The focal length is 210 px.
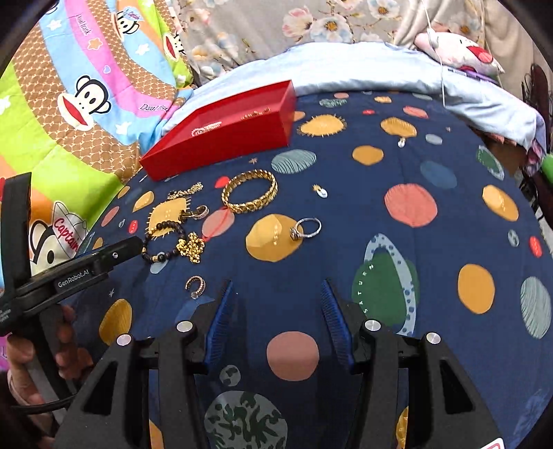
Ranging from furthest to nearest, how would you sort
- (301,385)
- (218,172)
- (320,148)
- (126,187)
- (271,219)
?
1. (126,187)
2. (218,172)
3. (320,148)
4. (271,219)
5. (301,385)

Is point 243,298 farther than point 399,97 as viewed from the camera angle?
No

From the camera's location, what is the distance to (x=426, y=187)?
0.153 metres

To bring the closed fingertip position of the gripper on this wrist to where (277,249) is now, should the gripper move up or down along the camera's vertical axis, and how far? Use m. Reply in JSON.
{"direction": "up", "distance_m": 0.024}

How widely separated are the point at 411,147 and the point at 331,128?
0.366ft

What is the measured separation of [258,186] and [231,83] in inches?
27.06

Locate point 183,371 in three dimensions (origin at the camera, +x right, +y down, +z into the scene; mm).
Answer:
(-30, 44, 53)

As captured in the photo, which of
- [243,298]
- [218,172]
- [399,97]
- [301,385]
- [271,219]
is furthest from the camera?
[399,97]

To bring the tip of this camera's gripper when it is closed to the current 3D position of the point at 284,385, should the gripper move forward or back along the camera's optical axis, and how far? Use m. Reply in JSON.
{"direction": "back", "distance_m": 0.033}

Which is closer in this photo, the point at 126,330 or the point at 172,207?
the point at 126,330

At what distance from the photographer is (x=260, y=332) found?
0.394 feet

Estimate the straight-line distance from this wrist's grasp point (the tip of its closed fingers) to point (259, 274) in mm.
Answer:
24

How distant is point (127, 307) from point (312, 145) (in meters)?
0.269

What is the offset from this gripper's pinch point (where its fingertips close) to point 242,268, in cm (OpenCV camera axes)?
(-2.7, -1.0, 2.6)

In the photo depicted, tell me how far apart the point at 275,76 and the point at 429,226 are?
1.963 feet

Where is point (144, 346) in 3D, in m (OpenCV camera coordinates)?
(-0.054, 0.046, 0.065)

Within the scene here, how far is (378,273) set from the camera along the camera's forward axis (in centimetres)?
12.2

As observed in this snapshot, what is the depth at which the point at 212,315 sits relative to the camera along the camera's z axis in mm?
85

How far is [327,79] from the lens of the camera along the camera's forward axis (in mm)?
362

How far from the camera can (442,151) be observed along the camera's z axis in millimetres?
179

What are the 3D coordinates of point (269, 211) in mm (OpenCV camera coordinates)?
(-7, -19, 186)

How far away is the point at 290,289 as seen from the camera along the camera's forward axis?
0.134 meters

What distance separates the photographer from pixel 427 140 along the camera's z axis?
0.198 meters

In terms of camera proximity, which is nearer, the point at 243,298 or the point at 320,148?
the point at 243,298

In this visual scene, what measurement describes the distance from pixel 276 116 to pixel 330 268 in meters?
0.181

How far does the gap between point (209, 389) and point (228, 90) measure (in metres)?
0.683

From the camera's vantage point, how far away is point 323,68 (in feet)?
1.564
